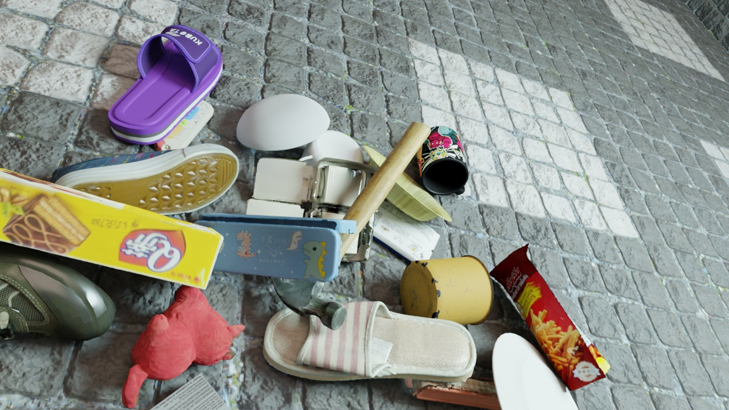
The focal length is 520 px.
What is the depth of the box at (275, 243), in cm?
65.4
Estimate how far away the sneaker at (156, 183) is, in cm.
68.3
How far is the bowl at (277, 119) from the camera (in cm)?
82.2
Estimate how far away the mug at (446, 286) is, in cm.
74.7
